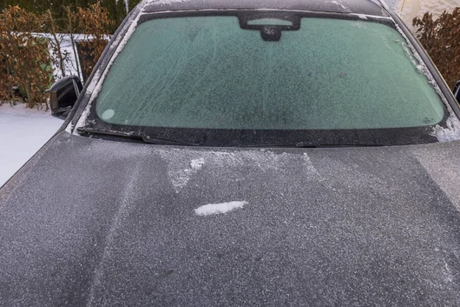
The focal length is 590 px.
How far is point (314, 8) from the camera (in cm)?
248.7
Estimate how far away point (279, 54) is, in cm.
229.9
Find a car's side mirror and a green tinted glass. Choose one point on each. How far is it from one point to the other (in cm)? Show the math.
Car's side mirror: at (64, 96), depth ≈ 238.0 cm
Green tinted glass: at (266, 76), depth ≈ 222.0 cm
Offset across the image ≈ 80.7 cm
Depth offset = 238.0 − 222.0 = 16.0 cm
Distance = √(offset across the image² + depth offset²) = √(80.7² + 16.0²) = 82.3 cm
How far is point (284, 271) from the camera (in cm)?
158.4
